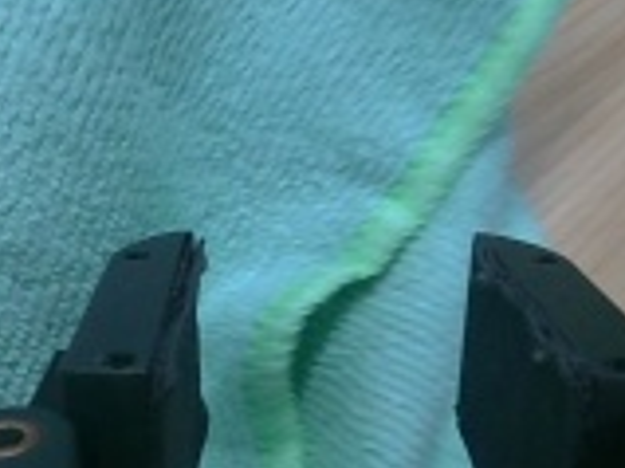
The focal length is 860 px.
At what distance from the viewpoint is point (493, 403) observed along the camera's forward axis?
0.316 ft

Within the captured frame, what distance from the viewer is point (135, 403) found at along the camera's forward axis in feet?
0.247

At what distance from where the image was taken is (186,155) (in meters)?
0.157

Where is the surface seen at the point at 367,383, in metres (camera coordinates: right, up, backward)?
(0.010, -0.026, -0.149)

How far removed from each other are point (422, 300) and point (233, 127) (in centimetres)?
4.8

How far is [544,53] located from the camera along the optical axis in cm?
21.1

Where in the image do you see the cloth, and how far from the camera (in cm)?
[233,64], 16.6 cm

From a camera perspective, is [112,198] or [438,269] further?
[438,269]

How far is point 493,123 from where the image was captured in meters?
0.186

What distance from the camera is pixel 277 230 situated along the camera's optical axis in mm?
164

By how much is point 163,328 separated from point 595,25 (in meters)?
0.169

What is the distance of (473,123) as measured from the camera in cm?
18.0

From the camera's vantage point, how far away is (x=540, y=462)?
0.269 feet

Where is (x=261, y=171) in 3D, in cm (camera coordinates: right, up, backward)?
(-1.0, 1.2, -16.6)

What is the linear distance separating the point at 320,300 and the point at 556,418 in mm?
76

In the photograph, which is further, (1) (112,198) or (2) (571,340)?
(1) (112,198)

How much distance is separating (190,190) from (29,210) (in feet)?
0.113
